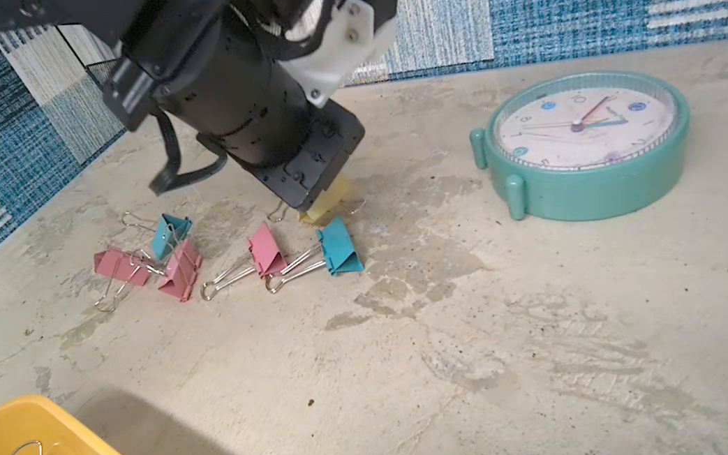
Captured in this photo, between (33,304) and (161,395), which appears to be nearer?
(161,395)

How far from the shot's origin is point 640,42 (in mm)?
519

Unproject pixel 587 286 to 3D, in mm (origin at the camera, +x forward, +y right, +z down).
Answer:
(314, 133, 34)

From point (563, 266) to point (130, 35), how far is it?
0.285 metres

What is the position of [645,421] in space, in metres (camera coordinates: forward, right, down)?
(0.250, 0.132, 0.087)

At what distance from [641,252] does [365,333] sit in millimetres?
178

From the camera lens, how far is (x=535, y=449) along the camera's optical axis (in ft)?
0.824

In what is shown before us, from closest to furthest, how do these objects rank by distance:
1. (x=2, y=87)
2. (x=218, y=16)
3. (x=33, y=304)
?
1. (x=218, y=16)
2. (x=33, y=304)
3. (x=2, y=87)

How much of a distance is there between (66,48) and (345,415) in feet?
2.553

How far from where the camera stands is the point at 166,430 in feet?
1.020

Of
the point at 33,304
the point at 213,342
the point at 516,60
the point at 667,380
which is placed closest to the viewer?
the point at 667,380

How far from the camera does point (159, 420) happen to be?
0.318m

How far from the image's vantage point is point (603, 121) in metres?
0.373

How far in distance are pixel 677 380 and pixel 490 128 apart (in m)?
0.205

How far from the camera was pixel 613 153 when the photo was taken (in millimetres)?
343

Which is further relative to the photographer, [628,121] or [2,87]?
[2,87]

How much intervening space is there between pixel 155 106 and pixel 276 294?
0.202m

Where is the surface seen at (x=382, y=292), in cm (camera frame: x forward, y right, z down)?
(35.3, 1.0, 4.4)

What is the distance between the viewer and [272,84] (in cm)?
25.2

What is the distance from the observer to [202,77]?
207mm

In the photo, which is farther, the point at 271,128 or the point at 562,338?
the point at 562,338

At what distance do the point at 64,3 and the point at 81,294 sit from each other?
37.5cm

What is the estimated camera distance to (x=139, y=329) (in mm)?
394
